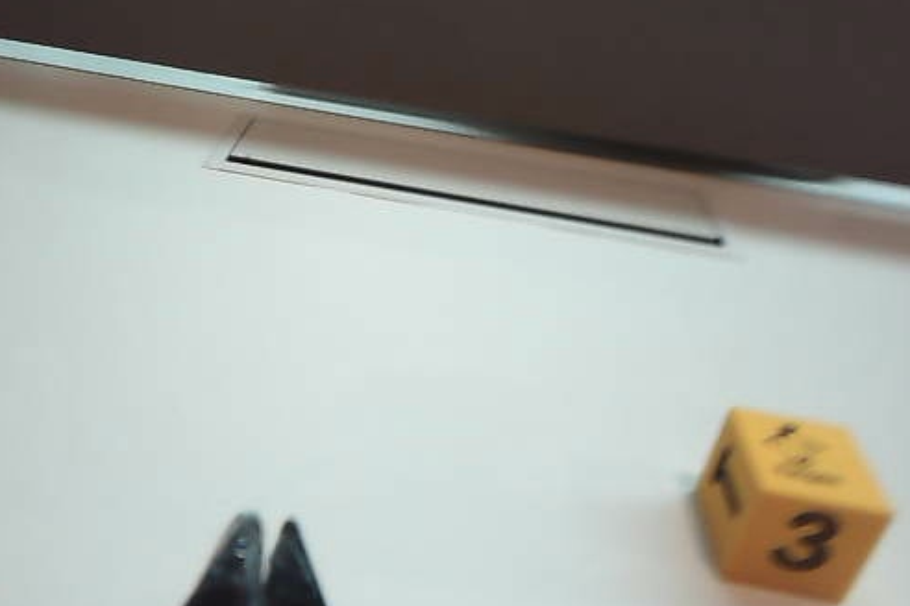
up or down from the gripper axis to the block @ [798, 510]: down
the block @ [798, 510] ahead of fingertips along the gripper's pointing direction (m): 0.17
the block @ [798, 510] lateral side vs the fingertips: right
